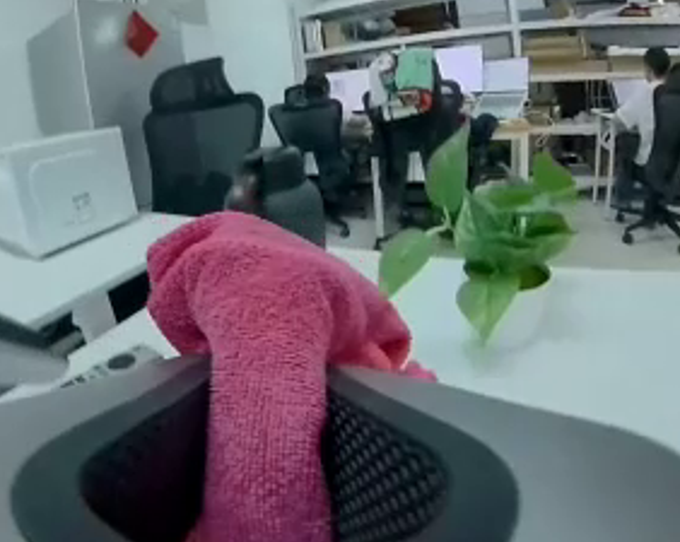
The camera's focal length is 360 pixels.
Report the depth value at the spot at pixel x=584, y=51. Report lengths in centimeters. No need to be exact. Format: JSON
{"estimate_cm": 227}
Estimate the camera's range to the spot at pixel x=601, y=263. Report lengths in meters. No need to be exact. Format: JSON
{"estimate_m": 1.95}
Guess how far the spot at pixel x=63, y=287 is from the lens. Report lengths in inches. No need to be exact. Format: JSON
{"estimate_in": 21}
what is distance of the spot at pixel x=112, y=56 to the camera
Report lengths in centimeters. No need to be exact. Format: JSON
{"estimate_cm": 100}
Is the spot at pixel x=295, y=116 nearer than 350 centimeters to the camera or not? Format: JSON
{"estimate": true}
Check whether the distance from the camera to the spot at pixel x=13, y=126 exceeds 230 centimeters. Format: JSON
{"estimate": false}
